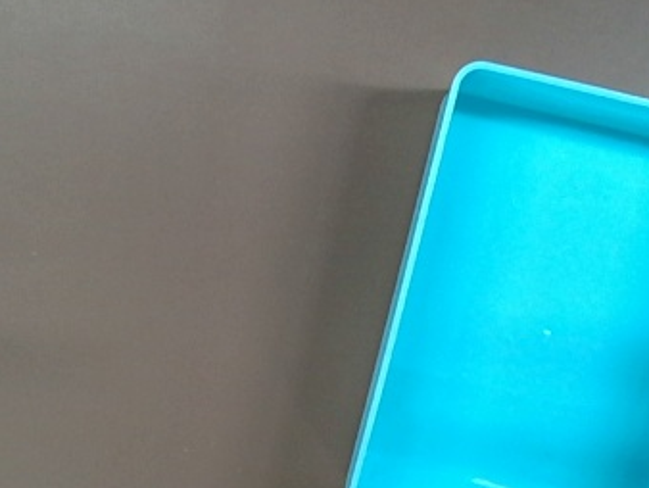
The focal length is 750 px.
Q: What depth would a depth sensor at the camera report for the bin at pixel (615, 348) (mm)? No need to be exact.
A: In this image, the depth of the bin at pixel (615, 348) is roughly 522 mm.
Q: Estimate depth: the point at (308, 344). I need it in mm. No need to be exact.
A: The point at (308, 344) sits 530 mm from the camera.
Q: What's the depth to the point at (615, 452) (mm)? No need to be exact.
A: The point at (615, 452) sits 534 mm from the camera.
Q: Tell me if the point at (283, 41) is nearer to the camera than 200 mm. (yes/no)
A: no
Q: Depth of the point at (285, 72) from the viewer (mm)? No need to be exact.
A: The depth of the point at (285, 72) is 502 mm.
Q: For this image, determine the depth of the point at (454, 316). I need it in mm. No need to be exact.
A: From where the picture was taken, the point at (454, 316) is about 521 mm away.
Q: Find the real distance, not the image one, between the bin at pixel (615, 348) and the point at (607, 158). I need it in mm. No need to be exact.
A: distance from the bin at pixel (615, 348) to the point at (607, 158) is roughly 133 mm
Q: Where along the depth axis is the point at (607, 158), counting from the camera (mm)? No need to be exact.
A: The z-distance from the camera to the point at (607, 158) is 502 mm.
